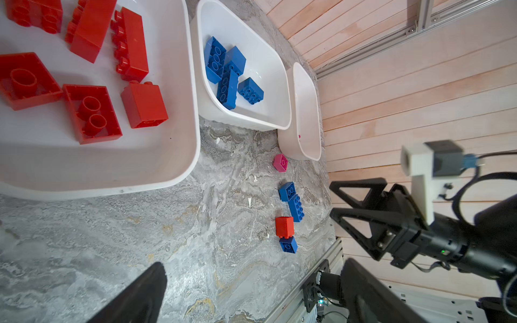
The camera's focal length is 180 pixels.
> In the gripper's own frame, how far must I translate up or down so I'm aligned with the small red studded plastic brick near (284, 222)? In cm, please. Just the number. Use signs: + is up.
-20.9
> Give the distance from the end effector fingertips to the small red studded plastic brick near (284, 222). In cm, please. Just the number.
34.1
